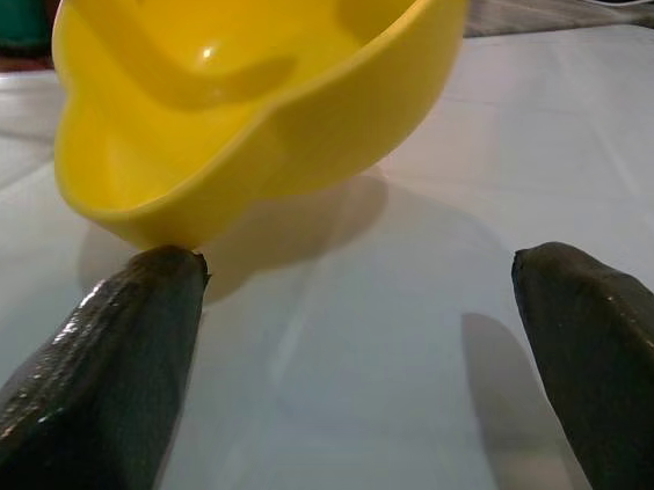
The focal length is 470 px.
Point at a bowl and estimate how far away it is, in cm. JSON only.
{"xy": [247, 75], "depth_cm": 16.5}
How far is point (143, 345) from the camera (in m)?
0.068
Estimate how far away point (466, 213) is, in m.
0.167
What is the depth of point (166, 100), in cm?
15.2
